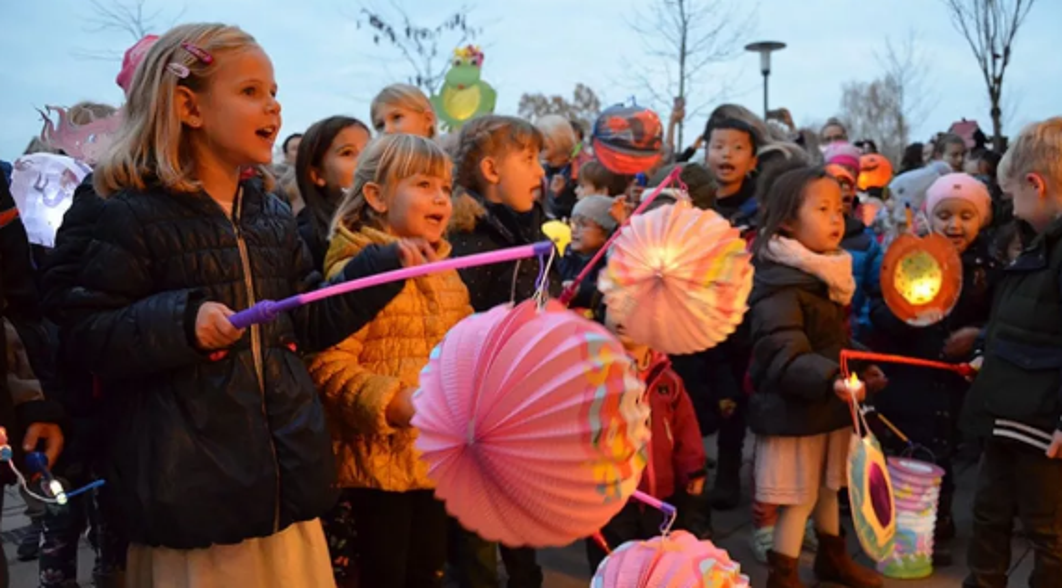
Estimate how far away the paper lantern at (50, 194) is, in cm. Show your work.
Endpoints: (50, 153), (50, 248)
Actual span: about 33.4 cm
Apparent span = 248 - 153 = 95 px
Focal length: about 870 px
Depth = focal length * actual span / apparent span = 870 * 33.4 / 95 = 305.9 cm
